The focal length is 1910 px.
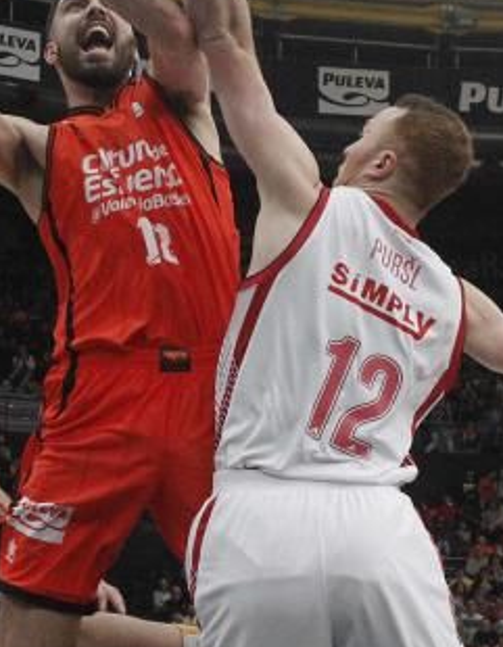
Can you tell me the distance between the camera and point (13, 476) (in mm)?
26210

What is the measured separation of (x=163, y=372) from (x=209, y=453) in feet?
0.75

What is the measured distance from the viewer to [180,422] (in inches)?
183

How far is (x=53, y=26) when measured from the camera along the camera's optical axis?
4907 millimetres

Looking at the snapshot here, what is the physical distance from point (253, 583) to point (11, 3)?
27098 mm

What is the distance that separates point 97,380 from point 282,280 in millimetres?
1096

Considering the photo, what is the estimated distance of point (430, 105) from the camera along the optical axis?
4.01 meters

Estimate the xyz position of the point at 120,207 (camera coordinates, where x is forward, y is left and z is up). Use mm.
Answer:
(4749, 327, 288)

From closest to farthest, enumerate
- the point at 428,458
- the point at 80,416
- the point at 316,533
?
1. the point at 316,533
2. the point at 80,416
3. the point at 428,458

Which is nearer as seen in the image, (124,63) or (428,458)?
(124,63)

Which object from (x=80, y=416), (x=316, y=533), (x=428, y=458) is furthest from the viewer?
(x=428, y=458)

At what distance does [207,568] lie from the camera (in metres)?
3.64

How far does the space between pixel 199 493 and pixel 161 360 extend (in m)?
0.34

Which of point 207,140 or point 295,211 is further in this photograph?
point 207,140

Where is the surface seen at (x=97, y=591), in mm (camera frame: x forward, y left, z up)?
(4754, 385, -668)

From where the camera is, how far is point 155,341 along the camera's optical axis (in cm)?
469

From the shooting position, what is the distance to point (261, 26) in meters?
31.3

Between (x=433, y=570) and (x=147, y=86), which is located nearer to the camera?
(x=433, y=570)

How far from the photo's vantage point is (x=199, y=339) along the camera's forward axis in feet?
15.5

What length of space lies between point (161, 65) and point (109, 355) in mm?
747

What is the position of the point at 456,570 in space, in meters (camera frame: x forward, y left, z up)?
(27.62, -2.93, -3.55)

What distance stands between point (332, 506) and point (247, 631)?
11.2 inches

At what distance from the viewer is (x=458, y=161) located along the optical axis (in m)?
3.91
